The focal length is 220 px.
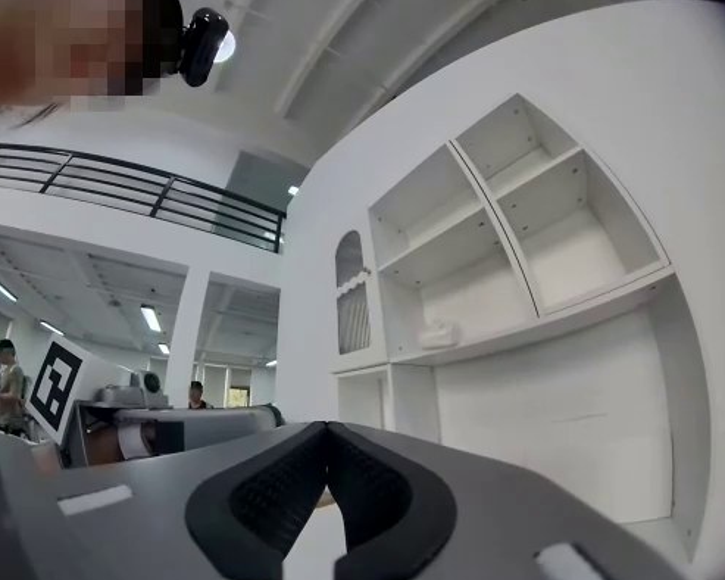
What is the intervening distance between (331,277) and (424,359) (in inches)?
21.84

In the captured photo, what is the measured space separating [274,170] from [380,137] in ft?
9.238

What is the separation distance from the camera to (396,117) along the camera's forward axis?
141.2 cm

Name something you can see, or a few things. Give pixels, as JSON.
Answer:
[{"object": "black railing", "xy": [122, 195]}]

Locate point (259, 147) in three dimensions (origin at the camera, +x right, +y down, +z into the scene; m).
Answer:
(-1.659, -2.448, 3.190)

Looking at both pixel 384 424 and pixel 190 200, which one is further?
pixel 190 200

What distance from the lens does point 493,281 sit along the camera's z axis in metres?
0.707

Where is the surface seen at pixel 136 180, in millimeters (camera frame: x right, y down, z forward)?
(-2776, -1475, 1814)

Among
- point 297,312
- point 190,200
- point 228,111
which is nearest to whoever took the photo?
point 297,312

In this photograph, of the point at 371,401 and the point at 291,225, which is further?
the point at 291,225

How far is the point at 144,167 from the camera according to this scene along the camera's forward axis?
6.263 ft

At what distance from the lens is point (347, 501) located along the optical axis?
7.4cm

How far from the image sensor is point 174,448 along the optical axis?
8.1 centimetres

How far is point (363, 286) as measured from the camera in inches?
31.93

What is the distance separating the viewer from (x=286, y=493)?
2.34 inches

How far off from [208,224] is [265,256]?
0.931 metres

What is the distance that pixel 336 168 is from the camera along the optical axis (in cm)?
196.3

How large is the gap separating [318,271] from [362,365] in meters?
1.124
